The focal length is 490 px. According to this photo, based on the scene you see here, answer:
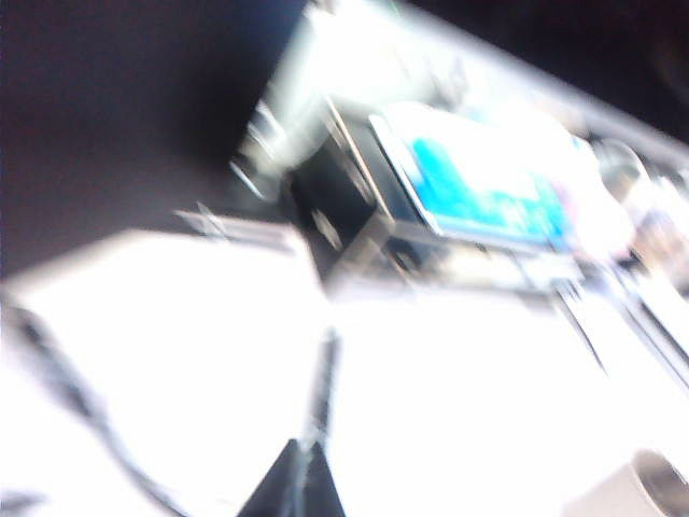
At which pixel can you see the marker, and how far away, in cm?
(322, 387), 41.0 cm

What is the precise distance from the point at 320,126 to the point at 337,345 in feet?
0.76

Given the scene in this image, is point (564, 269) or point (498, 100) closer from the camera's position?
point (498, 100)

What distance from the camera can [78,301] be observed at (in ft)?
1.16

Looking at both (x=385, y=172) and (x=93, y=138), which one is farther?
(x=385, y=172)

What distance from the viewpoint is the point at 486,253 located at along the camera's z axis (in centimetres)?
56.5

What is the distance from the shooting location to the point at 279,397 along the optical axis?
38.3 cm

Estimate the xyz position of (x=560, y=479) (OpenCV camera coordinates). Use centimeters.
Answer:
(20.1, 21.4, 47.7)

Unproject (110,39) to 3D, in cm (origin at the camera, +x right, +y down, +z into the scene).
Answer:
(-18.6, -16.8, 37.5)

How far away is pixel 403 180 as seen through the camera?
48.0cm

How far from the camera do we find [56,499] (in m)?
0.27

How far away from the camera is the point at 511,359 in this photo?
0.58 metres

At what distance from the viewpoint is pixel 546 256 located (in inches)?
23.50

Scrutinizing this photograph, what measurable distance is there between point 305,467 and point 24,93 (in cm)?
41.3

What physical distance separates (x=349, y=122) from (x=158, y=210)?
21.4cm

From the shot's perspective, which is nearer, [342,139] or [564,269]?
[342,139]

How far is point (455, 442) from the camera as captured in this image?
0.44 meters

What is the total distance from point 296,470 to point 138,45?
38.9 cm
